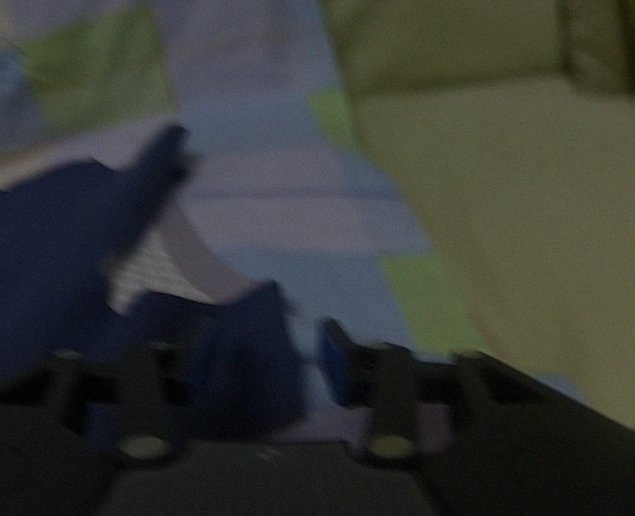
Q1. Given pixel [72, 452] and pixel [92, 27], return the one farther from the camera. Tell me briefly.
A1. It's pixel [92, 27].

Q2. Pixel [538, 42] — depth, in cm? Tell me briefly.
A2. Depth: 53.6 centimeters.

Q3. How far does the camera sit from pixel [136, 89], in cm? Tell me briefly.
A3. Close to 44.0 centimeters.

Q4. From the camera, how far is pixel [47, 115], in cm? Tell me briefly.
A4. It's about 41.9 centimeters away.

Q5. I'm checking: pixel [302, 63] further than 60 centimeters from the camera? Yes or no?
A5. No

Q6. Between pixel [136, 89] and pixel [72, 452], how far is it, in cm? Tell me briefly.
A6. Somewhere around 49.1 centimeters.

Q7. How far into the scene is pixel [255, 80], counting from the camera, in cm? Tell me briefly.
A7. It's about 41.7 centimeters away.

